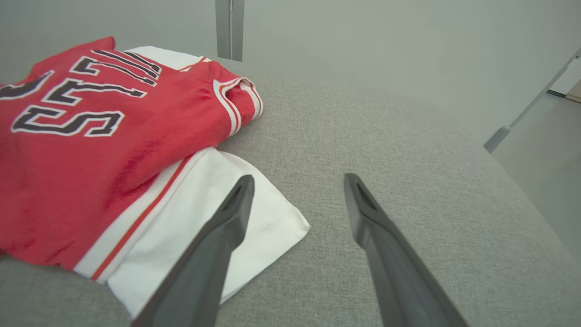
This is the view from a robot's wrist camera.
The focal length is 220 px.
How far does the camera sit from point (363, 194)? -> The depth is 0.092 m.
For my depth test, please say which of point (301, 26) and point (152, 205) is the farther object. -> Point (301, 26), it's more distant.
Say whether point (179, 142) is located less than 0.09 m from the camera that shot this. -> No.
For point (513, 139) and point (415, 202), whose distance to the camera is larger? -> That would be point (513, 139).
